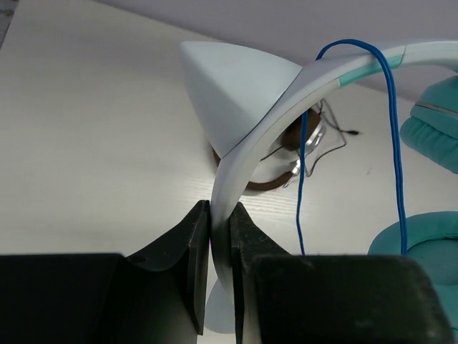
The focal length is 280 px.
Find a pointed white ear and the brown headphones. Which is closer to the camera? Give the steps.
Pointed white ear: pixel (236, 82), depth ≈ 10.4 cm
Brown headphones: pixel (290, 141), depth ≈ 45.2 cm
Depths: 10.4 < 45.2
Closer: pointed white ear
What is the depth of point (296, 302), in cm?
3.0
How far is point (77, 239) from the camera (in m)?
0.375
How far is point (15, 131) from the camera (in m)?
0.380
